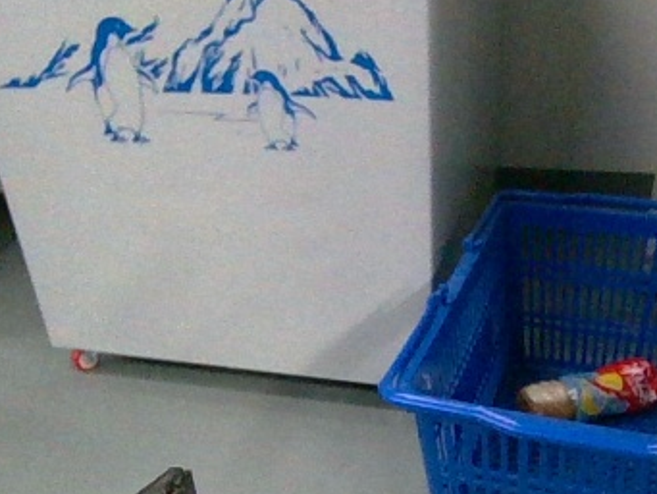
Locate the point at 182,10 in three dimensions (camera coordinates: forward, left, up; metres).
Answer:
(0.775, 0.135, 0.221)

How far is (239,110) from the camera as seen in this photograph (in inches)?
31.70

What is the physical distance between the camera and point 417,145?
763 mm

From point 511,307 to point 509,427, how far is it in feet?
1.261

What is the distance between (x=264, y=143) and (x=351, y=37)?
0.480 ft

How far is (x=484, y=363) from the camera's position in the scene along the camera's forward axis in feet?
2.702

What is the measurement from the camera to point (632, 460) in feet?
1.806

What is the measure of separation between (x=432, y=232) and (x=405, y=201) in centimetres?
4.7

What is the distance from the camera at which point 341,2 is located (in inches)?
28.44

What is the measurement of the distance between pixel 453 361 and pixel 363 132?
24.2 centimetres

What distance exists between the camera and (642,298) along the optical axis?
2.947ft

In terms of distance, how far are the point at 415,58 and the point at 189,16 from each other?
22.0 cm

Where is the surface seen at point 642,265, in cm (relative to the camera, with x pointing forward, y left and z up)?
(88.3, -37.5, -2.0)

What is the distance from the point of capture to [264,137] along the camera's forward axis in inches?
31.88

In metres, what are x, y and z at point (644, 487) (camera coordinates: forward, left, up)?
(0.575, -0.253, -0.192)

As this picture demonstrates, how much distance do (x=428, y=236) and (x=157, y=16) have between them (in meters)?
0.338

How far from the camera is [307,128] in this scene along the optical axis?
79.0 cm

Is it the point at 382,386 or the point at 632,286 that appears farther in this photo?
the point at 632,286

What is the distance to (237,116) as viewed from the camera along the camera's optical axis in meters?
0.808
